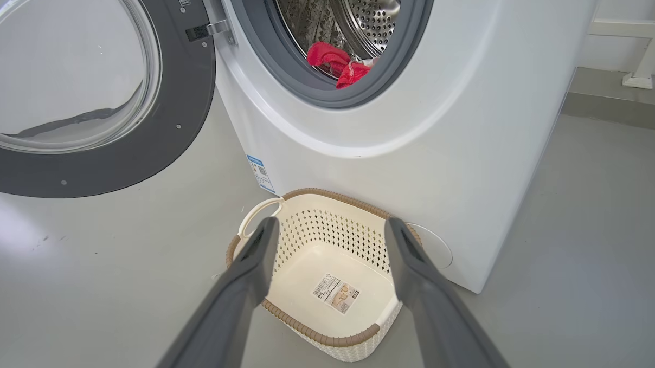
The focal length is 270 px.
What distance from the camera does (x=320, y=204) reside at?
531 mm

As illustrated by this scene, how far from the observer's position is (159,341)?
482 mm

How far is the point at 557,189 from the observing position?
592mm

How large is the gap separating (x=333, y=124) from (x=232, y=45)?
24.7 centimetres

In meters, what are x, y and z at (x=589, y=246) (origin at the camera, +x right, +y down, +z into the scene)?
(0.482, 0.116, 0.480)

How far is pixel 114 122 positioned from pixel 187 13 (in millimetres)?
210

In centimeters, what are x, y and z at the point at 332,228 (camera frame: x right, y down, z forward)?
(1.1, 9.3, 55.2)

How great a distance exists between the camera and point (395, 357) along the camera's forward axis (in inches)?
15.85

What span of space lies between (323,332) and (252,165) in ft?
1.436

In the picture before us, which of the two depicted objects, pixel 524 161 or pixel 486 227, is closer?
pixel 524 161

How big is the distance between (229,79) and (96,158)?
0.878 feet

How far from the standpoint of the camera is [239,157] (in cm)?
94.5

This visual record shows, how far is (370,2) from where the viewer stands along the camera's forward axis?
1.907 ft

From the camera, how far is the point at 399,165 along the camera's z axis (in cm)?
37.3

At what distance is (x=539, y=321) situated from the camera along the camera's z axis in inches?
15.93

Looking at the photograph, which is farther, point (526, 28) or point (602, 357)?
point (602, 357)

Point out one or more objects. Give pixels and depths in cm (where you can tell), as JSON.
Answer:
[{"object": "grey rubber ring", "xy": [286, 68]}, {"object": "perforated steel drum", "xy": [372, 14], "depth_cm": 59.2}]

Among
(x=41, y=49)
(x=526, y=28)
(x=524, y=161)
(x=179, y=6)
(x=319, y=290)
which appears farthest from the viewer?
(x=319, y=290)
